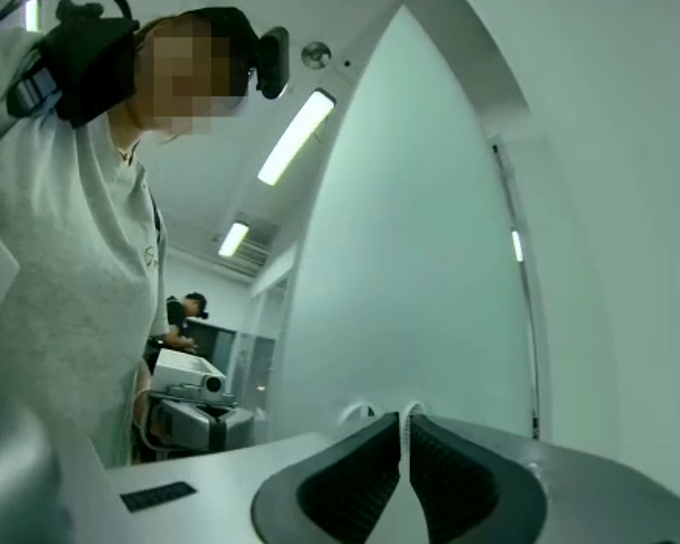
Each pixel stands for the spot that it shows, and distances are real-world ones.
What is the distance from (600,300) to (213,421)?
35.38 inches

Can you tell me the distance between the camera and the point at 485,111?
1132mm

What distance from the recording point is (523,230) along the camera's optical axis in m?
0.72

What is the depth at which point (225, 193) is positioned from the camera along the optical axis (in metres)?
3.62

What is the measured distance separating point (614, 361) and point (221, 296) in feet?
19.31

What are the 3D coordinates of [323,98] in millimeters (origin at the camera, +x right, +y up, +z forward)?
(-166, 1202, 1495)

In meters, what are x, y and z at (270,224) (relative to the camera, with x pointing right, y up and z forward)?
(-1.312, 0.891, 4.514)

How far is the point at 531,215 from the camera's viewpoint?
2.325 ft

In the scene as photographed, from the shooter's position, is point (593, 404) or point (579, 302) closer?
point (593, 404)

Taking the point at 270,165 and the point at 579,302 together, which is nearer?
the point at 579,302

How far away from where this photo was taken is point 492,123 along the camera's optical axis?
104.6cm

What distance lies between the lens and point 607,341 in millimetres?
366

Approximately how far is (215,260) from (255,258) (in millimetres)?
961

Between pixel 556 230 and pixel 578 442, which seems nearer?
pixel 578 442

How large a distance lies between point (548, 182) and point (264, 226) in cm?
452.5

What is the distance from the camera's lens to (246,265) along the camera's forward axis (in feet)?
16.69

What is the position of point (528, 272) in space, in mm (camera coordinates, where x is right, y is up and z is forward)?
(656, 10, 654)

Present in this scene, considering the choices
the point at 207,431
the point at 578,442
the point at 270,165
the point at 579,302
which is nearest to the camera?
the point at 207,431

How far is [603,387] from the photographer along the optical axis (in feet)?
1.09

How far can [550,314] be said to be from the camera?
54.0 cm

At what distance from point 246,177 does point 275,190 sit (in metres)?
0.51

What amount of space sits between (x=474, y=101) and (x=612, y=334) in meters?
1.64

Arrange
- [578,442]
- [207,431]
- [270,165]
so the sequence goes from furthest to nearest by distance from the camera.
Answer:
[270,165] > [578,442] > [207,431]
